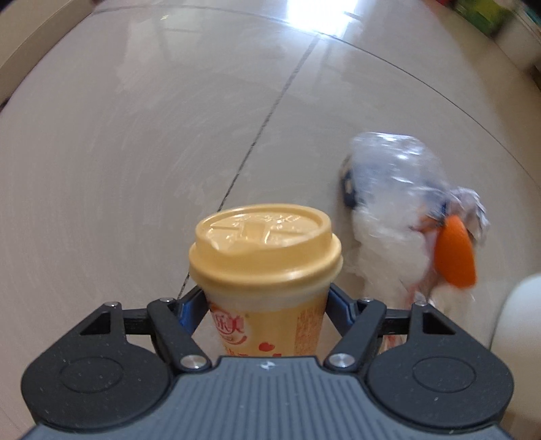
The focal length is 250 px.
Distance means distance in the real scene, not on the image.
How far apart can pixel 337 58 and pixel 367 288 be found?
0.849 feet

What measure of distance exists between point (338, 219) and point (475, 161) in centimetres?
22.4

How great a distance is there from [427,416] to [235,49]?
1.066 ft

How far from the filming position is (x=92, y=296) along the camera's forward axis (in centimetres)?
17.4

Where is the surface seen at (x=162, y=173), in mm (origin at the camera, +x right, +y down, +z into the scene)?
(-92, -47, 199)

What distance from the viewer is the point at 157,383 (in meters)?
0.049

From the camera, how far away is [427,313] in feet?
0.258

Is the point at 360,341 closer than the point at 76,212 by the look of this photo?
Yes

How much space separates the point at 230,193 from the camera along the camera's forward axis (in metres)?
0.199

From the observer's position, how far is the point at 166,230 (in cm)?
19.1

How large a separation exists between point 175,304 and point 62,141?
0.252 m

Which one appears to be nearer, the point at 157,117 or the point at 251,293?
the point at 251,293

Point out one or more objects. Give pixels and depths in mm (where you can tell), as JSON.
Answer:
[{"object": "orange cap", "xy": [455, 254]}, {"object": "milk tea cup", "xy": [267, 270], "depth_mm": 96}]

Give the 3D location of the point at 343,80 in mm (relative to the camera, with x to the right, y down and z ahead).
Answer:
(82, -164, 236)

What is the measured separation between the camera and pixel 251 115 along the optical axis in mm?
215

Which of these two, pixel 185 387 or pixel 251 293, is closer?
pixel 185 387

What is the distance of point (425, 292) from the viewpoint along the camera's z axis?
0.186 meters

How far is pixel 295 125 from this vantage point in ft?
0.712
